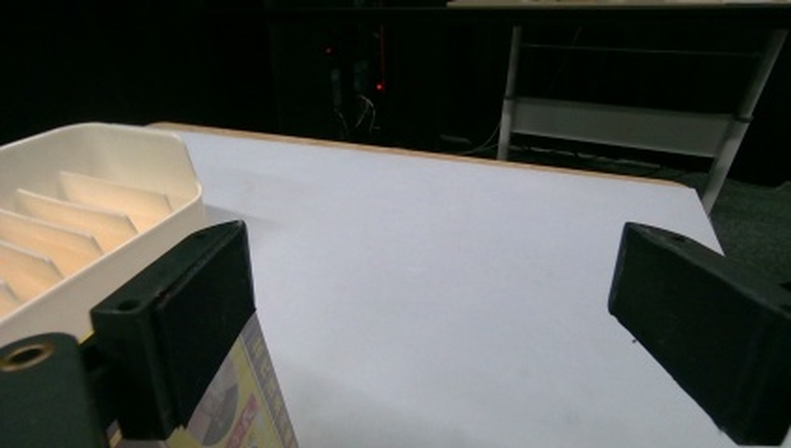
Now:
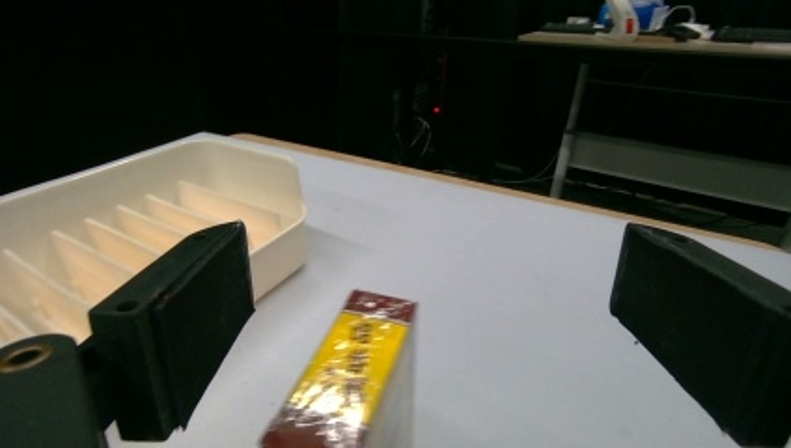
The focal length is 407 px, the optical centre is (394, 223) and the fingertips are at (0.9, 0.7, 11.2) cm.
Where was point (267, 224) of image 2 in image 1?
[156, 208]
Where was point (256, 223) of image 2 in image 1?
[144, 207]
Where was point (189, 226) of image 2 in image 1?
[70, 219]
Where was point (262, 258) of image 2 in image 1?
[148, 243]
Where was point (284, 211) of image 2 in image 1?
[174, 192]
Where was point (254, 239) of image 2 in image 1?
[139, 224]
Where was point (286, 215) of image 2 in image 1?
[177, 196]
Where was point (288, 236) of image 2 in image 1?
[179, 217]
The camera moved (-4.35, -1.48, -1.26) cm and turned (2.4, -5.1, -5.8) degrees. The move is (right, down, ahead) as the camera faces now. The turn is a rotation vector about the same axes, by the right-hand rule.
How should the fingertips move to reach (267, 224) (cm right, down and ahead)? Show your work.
Same point in image 1: (156, 208)
Lens distortion: small
Without the rotation = (156, 208) rotated by (-2.4, 5.1, 5.8) degrees = (204, 204)
Parallax in x = 204 - 267 = -63 px
Pixels from centre = 204 - 394 = -190 px
Depth = (focal length × move right - pixels from centre × move ahead) / parallax = (407 × (-4.35) - (-190) × (-1.26)) / (-63) = (-1770.45 - 239.4) / (-63) = -2009.85 / (-63) = 31.9 cm
Right of the camera = (x - centre x) × depth / focal length = (267 - 394) × 31.9 / 407 = -10.0 cm
Down from the camera = (y - centre y) × depth / focal length = (224 - 223) × 31.9 / 407 = 0.1 cm
From the fingertips = (right, down, depth) - fingertips = (-10.0, 0.1, 31.9) - (0.9, 0.7, 11.2) = (-10.9, -0.6, 20.7) cm
Is that point where the fingertips would close? no
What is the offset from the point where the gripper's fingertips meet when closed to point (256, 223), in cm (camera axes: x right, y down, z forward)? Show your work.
Same point in image 1: (144, 207)
Lens distortion: small
Without the rotation = (144, 207) rotated by (-2.4, 5.1, 5.8) degrees = (194, 202)
Parallax in x = 194 - 256 = -62 px
Pixels from centre = 194 - 394 = -200 px
Depth = (focal length × move right - pixels from centre × move ahead) / parallax = (407 × (-4.35) - (-200) × (-1.26)) / (-62) = (-1770.45 - 252) / (-62) = -2022.45 / (-62) = 32.6 cm
Right of the camera = (x - centre x) × depth / focal length = (256 - 394) × 32.6 / 407 = -11.1 cm
Down from the camera = (y - centre y) × depth / focal length = (223 - 223) × 32.6 / 407 = 0.0 cm
From the fingertips = (right, down, depth) - fingertips = (-11.1, 0.0, 32.6) - (0.9, 0.7, 11.2) = (-12.0, -0.7, 21.4) cm
Is that point where the fingertips would close? no
